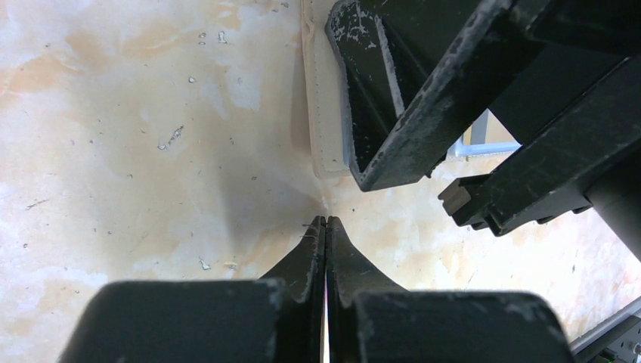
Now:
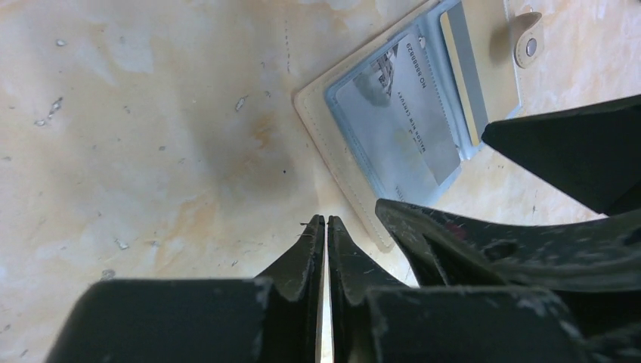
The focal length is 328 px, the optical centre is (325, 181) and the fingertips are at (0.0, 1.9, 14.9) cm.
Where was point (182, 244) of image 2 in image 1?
[256, 270]
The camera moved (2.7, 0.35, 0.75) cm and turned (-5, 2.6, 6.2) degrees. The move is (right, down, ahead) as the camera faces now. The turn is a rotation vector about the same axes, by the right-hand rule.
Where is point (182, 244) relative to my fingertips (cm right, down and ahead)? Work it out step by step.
Same point in image 1: (256, 270)
Lens distortion: small
With the camera's turn undone = (256, 270) rotated by (5, -2.6, -6.2) degrees = (250, 248)
Shift in x = 250 − 182 = 68 px
Pixels from centre = 250 − 325 = -75 px
Depth = (focal length × move right − pixels from centre × move ahead) / shift = (328 × 2.7 − (-75) × 0.75) / 68 = (885.6 − (-56.25)) / 68 = 941.85 / 68 = 13.9 cm
Right of the camera = (x − centre x) × depth / focal length = (182 − 325) × 13.9 / 328 = -6.1 cm
Down from the camera = (y − centre y) × depth / focal length = (244 − 181) × 13.9 / 328 = 2.7 cm
Offset = (right, down, depth) − fingertips = (-6.1, 2.7, 13.9) − (0.0, 1.9, 14.9) = (-6.1, 0.8, -1.0) cm
Between the fingers? no
